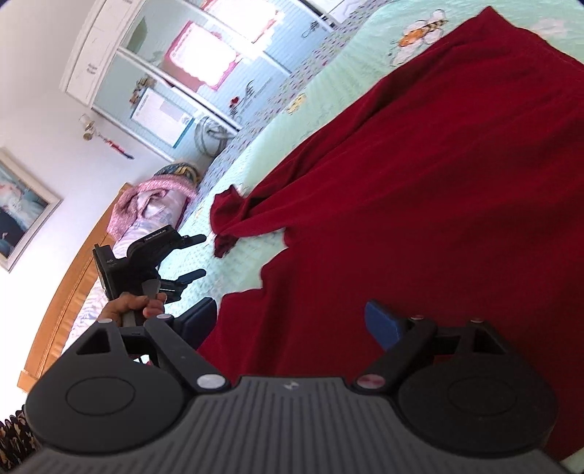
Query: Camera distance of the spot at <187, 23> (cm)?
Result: 159.9 cm.
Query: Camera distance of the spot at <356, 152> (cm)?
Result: 25.5 cm.
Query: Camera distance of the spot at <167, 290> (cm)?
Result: 36.6 cm.
